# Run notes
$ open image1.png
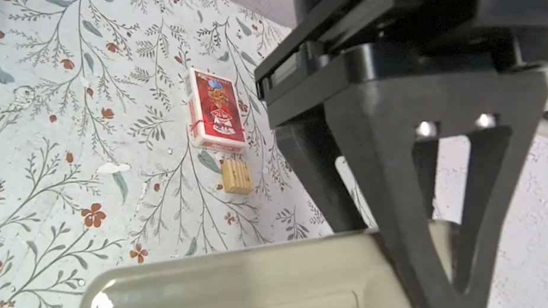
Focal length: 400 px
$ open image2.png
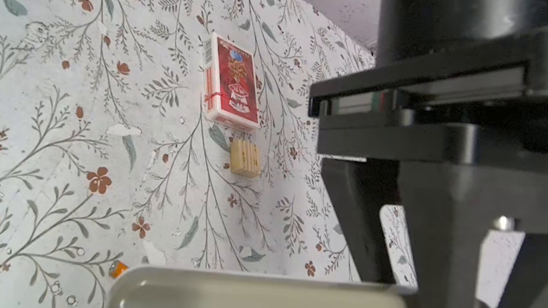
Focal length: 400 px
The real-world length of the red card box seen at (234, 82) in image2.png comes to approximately 9.1 cm.
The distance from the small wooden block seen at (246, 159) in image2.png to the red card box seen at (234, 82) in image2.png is 7.7 cm.
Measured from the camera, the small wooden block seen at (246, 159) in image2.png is 40.0 cm away.
